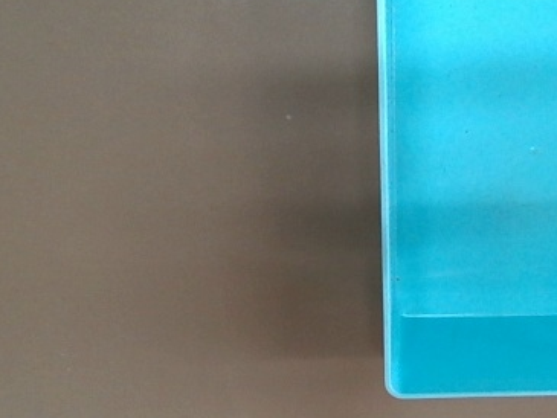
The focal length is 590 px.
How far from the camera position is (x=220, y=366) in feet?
1.834

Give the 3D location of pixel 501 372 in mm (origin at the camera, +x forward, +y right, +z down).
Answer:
(428, 171, 126)

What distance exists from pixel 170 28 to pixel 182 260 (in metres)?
0.189

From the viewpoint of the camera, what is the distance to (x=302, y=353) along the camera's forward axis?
0.540 m

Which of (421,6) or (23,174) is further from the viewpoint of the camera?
(23,174)

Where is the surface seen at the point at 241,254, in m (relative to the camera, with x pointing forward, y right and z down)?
(0.512, -0.030, 0.039)

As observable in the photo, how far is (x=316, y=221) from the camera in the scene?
49.1 cm

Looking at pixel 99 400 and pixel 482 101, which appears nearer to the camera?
pixel 482 101

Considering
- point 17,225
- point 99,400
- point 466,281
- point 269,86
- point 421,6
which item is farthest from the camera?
point 99,400

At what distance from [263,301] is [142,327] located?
0.117 metres

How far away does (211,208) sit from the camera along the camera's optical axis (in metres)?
0.502

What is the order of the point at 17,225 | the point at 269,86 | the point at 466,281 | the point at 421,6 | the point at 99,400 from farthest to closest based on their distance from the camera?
the point at 99,400, the point at 17,225, the point at 466,281, the point at 269,86, the point at 421,6

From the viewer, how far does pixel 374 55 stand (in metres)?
0.437

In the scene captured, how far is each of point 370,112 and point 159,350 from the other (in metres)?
0.295

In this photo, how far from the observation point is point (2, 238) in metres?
0.541

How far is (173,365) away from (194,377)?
2.3cm

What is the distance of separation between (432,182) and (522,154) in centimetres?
7.3

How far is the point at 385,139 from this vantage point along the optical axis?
0.358 m

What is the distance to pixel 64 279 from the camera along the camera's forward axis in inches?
21.55

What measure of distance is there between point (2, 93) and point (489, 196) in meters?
0.389

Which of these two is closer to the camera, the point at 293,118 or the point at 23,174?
the point at 293,118

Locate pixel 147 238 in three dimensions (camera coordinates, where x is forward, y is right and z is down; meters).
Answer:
(0.521, -0.109, 0.026)

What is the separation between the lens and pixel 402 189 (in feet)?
1.543
